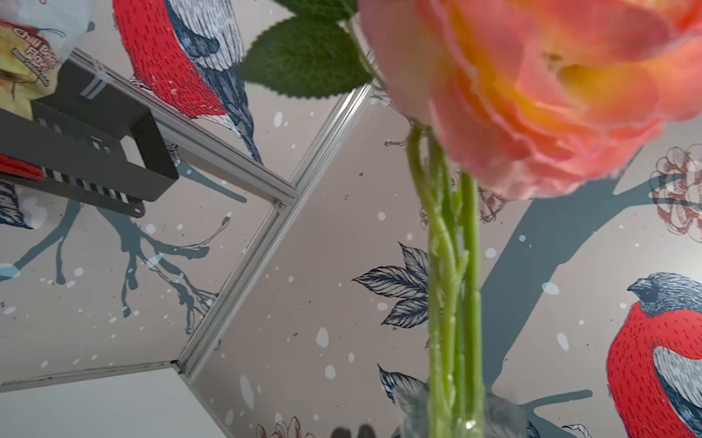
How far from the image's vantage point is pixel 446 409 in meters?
0.114

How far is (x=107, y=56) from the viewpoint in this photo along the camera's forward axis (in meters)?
0.473

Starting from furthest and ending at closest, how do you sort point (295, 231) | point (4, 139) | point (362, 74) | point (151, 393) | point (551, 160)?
point (295, 231) → point (151, 393) → point (4, 139) → point (362, 74) → point (551, 160)

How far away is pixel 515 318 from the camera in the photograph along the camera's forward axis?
0.640 metres

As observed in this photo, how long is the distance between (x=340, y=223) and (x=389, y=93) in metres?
0.721

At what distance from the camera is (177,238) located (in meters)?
0.698

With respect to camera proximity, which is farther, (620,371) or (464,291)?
(620,371)

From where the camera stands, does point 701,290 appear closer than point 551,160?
No

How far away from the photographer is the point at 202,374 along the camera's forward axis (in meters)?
0.867

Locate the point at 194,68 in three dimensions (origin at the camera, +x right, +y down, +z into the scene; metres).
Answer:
(-0.228, -0.205, 0.568)

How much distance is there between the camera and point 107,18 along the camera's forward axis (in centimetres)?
45.6

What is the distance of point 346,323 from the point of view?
75.4cm

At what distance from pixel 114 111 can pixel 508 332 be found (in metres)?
0.638

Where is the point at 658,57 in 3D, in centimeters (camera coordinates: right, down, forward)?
(5.5, -2.7, 7.0)

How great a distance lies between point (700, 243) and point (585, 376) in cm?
24.6

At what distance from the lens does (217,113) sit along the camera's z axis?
0.633 m

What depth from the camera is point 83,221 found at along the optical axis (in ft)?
1.812

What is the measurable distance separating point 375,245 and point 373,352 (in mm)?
188

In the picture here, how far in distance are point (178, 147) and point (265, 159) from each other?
0.597ft

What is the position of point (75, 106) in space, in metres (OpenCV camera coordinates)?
(-0.302, -0.116, 0.426)

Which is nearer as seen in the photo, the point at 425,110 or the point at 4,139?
the point at 425,110

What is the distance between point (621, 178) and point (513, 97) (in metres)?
0.681

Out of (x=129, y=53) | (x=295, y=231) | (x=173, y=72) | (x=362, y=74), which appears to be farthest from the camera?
(x=295, y=231)
